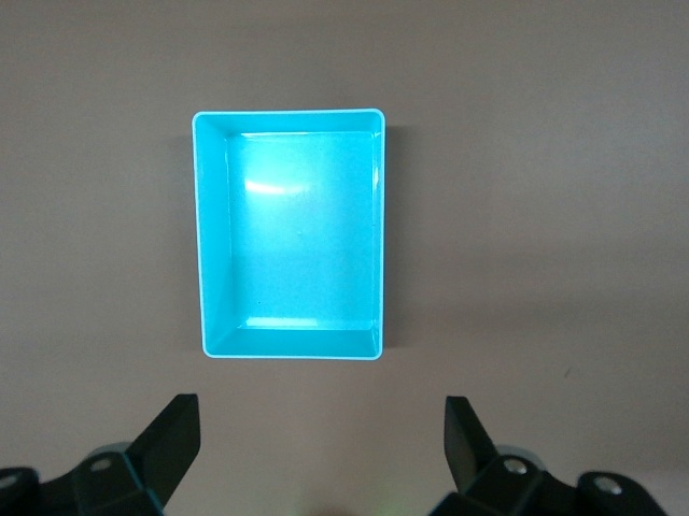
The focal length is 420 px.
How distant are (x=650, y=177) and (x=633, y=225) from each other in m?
0.072

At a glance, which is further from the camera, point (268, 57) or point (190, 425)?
point (268, 57)

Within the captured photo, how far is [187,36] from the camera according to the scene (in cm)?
60.8

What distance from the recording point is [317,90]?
61.1 cm

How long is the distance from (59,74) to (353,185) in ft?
1.548

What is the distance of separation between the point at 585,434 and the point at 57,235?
2.946ft

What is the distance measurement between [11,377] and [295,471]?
1.630 ft

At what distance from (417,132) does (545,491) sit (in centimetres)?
57.1

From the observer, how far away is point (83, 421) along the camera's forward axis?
693 millimetres

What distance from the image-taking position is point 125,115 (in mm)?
625

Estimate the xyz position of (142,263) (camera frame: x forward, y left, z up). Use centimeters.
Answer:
(65.4, 32.3, -0.2)

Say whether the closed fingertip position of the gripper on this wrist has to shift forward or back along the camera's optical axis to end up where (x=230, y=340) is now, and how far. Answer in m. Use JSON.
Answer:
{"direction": "forward", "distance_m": 0.447}

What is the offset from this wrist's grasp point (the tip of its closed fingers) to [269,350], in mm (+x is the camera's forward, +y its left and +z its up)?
(410, 97, -60)

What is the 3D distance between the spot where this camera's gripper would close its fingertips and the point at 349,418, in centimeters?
54.5

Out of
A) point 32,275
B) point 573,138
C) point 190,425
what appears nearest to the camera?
point 190,425

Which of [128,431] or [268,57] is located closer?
[268,57]

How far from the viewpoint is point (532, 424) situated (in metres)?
0.665

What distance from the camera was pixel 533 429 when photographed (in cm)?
66.6

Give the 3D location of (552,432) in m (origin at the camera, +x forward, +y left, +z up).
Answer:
(0.665, -0.329, -0.274)

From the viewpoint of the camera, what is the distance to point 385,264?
0.639 metres

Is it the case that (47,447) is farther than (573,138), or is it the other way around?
(47,447)

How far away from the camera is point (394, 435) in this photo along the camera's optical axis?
26.62 inches

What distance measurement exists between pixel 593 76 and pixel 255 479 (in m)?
0.817

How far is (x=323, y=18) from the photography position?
1.961 feet

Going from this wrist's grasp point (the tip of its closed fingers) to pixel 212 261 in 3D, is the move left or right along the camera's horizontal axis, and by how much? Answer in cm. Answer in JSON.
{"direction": "left", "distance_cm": 17.8}

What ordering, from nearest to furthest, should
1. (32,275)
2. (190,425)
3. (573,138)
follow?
1. (190,425)
2. (573,138)
3. (32,275)

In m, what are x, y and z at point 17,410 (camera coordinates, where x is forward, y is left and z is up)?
(0.694, 0.554, -0.248)
